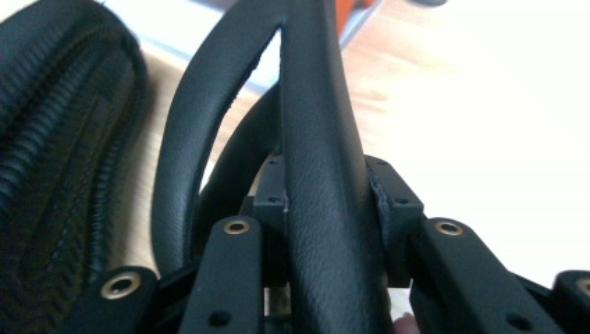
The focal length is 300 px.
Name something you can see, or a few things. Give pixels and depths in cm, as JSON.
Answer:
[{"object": "black strap", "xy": [320, 173], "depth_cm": 8.0}]

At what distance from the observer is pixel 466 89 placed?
0.824ft

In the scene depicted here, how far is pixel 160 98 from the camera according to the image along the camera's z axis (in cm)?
24.4

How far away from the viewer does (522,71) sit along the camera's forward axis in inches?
10.34

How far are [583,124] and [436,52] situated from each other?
126mm

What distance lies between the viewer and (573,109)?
0.241 meters

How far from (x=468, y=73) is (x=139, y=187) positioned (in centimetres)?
27.9

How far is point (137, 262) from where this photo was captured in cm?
17.9

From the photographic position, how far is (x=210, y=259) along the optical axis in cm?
6.4

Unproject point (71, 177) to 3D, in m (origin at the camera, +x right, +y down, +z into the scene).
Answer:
(-0.120, 0.005, 0.162)

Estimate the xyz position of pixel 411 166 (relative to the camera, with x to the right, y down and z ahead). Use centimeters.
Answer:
(8.3, -0.1, 21.3)

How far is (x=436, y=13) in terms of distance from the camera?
305 millimetres

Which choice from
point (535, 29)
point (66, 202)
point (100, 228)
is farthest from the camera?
point (535, 29)

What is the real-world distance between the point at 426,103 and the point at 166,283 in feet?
0.772

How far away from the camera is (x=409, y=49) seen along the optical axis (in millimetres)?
277

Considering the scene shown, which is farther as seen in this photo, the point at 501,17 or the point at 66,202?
the point at 501,17

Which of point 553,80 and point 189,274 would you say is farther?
point 553,80

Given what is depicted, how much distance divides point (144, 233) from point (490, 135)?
0.254 m
